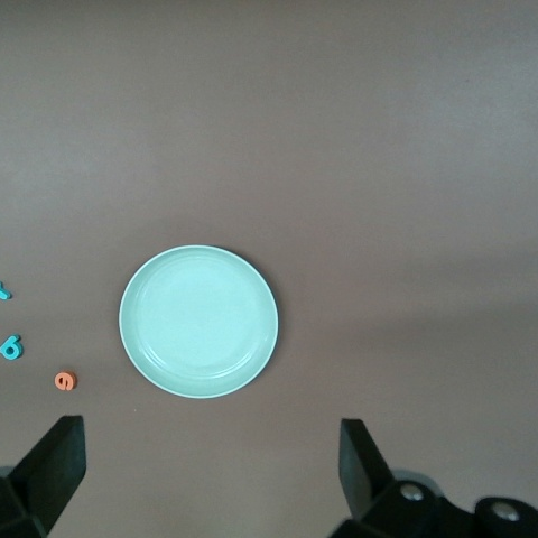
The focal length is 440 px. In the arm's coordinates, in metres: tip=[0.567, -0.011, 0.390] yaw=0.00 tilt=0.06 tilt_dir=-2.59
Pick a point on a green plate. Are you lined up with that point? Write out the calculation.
Green plate: pixel (198, 322)
Spot straight below the gripper: (249, 274)
Gap right in the image ≈ -0.068 m
Gap up in the image ≈ -0.065 m
Image right, in the arm's axes = (cos(yaw), sin(yaw)) = (cos(0.00), sin(0.00)) = (1.000, 0.000)
Image up, in the arm's axes = (-sin(yaw), cos(yaw)) = (0.000, 1.000)
Move = gap right × image right + gap up × image up = -0.068 × (1.000, 0.000) + (-0.065) × (0.000, 1.000) = (-0.068, -0.065) m
New position = tip + move = (0.567, -0.011) + (-0.068, -0.065) = (0.499, -0.076) m
Length of the move = √((-0.068)² + (-0.065)²) = 0.094 m
Lined up (within 0.02 m)? 0.094 ≥ 0.02, so no
